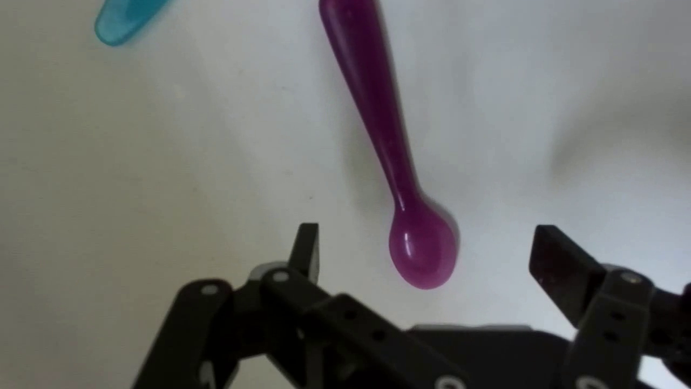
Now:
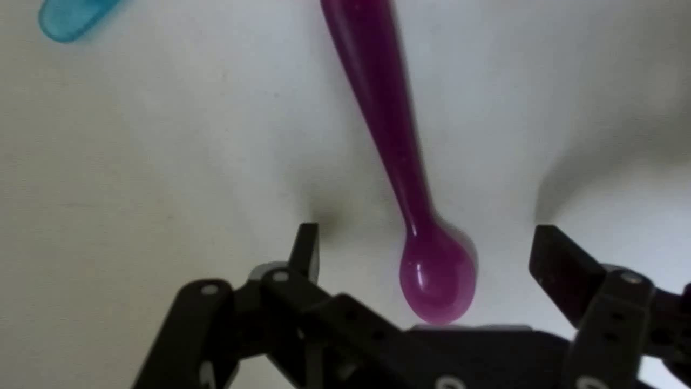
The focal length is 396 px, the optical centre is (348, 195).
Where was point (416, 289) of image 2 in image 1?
[404, 257]
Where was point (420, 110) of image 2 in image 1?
[406, 101]
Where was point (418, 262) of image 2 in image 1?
[405, 234]
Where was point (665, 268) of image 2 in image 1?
[632, 245]
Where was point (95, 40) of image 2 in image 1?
[137, 44]
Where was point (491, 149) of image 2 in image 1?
[469, 135]
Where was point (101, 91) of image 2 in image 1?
[142, 85]
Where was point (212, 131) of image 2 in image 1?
[231, 118]
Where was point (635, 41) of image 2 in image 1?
[595, 40]
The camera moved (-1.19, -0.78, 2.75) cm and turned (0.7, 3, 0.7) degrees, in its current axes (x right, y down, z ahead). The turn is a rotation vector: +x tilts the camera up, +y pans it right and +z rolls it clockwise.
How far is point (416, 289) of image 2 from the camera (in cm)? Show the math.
Match in image 1: (404, 257)
Lens distortion: small
Corrected for the turn = (404, 257) rotated by (-0.7, -3, -0.7) degrees = (384, 261)
Parallax in x = 384 - 416 = -32 px
Pixels from centre = 384 - 348 = 36 px
Depth = (focal length × move right - pixels from centre × move ahead) / parallax = (396 × (-1.19) - 36 × 2.75) / (-32) = (-471.24 - 99) / (-32) = -570.24 / (-32) = 17.8 cm
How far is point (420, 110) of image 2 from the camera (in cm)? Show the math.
Match in image 1: (406, 101)
Lens distortion: small
Corrected for the turn = (406, 101) rotated by (-0.7, -3, -0.7) degrees = (384, 106)
Parallax in x = 384 - 420 = -36 px
Pixels from centre = 384 - 348 = 36 px
Depth = (focal length × move right - pixels from centre × move ahead) / parallax = (396 × (-1.19) - 36 × 2.75) / (-36) = (-471.24 - 99) / (-36) = -570.24 / (-36) = 15.8 cm
